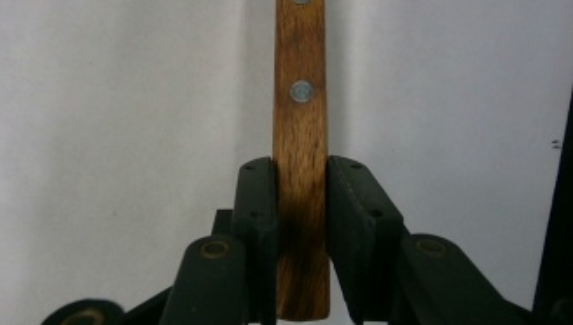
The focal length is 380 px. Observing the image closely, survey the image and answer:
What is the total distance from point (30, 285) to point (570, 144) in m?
0.19

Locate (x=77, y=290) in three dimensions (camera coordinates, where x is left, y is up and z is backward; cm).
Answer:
(7.6, -4.7, -13.3)

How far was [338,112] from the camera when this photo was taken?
128mm

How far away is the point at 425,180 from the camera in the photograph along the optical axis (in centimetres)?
12.6

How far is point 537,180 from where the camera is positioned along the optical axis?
0.404 ft

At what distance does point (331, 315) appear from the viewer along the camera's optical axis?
0.413 ft

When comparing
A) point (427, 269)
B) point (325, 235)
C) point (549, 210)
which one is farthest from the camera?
point (549, 210)

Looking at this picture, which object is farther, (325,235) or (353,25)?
(353,25)

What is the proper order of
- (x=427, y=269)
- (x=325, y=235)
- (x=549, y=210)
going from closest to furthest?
(x=427, y=269) < (x=325, y=235) < (x=549, y=210)

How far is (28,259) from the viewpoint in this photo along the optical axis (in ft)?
0.44

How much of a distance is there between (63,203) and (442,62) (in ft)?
0.46

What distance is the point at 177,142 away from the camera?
13.2cm

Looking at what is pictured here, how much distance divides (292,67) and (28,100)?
0.354 ft

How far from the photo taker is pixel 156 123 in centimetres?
13.3

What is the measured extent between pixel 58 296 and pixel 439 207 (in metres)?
0.14

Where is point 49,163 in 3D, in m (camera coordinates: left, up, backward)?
(0.088, 0.000, -0.135)

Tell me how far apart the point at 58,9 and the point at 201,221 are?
3.79 inches

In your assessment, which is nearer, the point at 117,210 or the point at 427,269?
the point at 427,269

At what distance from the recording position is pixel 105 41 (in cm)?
13.5

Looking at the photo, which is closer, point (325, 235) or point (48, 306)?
point (325, 235)

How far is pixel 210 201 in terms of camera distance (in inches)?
5.13

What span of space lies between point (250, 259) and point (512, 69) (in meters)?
0.11

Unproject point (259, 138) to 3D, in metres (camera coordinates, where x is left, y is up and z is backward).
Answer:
(0.009, 0.008, -0.130)
